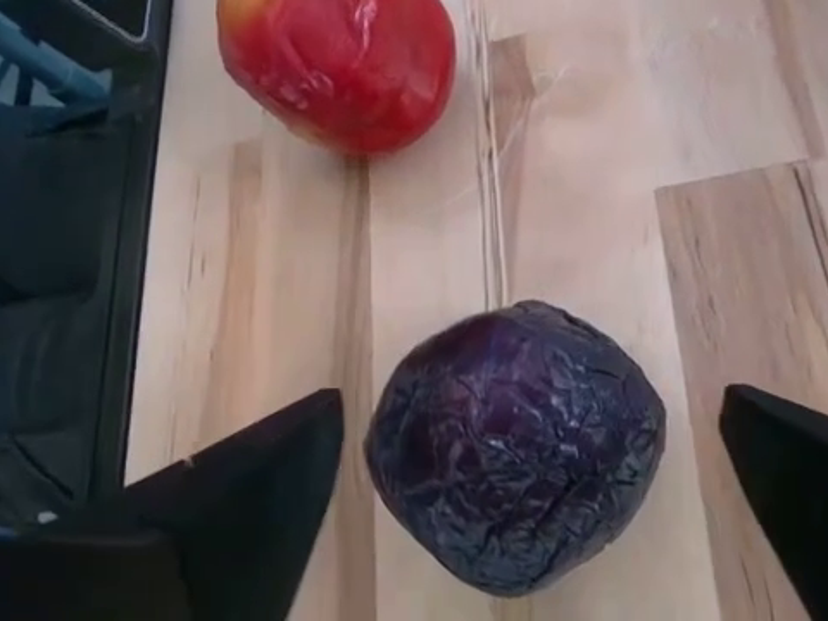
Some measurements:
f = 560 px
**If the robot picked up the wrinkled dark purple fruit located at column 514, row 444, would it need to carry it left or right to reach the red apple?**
left

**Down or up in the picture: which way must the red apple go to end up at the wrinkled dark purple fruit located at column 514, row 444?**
down

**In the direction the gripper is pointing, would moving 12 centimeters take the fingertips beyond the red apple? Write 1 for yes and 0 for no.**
1

